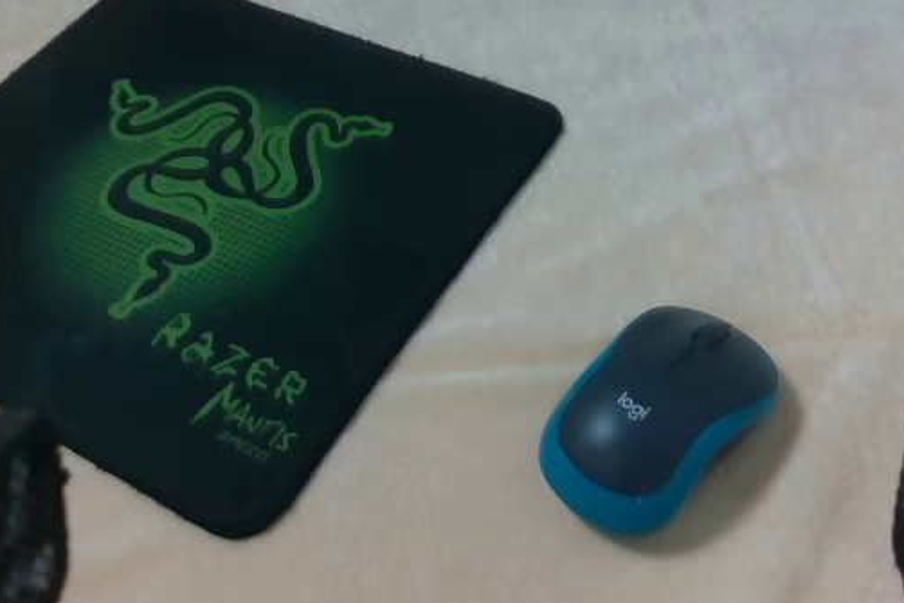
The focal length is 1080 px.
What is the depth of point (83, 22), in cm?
61.3
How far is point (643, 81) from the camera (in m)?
0.54
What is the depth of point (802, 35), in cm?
54.6
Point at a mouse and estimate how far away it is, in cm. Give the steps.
Location: (681, 386)
Edge pixels: (570, 508), (735, 327)
Size in the image = sqrt((735 - 570)^2 + (508 - 327)^2) = 245 px
Real size ≈ 9.0 cm
Depth = focal length * real size / size in the image = 1080 * 9.0 / 245 = 39.7 cm
